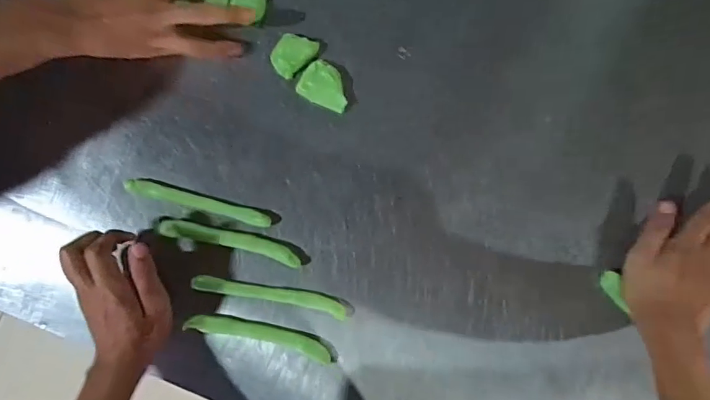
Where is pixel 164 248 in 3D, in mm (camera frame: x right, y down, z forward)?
(-195, 49, 470)

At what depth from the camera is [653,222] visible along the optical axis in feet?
1.641

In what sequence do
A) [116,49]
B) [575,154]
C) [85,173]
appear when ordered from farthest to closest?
1. [575,154]
2. [85,173]
3. [116,49]

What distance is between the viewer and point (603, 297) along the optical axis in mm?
509

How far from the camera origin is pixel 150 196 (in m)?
0.472

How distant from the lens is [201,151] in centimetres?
48.4

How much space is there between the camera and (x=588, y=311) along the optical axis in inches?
20.08

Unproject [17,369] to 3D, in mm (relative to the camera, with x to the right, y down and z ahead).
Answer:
(-1009, 504, 1366)

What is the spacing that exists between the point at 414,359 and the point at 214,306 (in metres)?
0.217

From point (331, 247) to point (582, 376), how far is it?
0.297 m

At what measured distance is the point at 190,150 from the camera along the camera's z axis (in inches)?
19.02

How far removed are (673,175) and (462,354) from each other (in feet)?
0.981

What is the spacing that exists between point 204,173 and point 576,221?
397 mm

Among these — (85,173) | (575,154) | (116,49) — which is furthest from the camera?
(575,154)

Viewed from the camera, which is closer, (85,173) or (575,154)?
(85,173)

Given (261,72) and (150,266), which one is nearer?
(150,266)

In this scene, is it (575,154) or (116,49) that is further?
(575,154)

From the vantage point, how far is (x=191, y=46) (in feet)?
1.490

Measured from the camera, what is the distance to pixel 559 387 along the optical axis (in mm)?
515

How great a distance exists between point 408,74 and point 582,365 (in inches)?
14.07

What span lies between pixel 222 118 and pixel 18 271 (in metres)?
0.264

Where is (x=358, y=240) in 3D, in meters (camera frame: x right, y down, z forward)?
(0.003, 0.043, 0.501)

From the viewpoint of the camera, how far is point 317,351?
0.491 m
